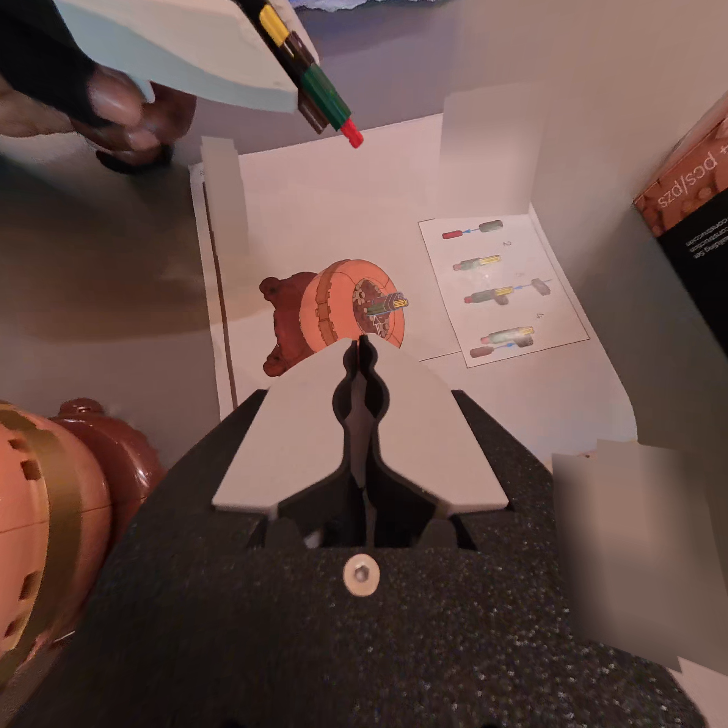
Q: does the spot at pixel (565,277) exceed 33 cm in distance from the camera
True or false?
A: false
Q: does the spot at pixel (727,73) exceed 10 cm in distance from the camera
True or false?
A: true
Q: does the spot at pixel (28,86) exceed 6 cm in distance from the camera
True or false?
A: true
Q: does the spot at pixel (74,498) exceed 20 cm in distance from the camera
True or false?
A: false
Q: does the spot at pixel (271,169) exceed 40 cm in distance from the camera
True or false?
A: false
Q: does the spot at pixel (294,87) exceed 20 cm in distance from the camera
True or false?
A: false
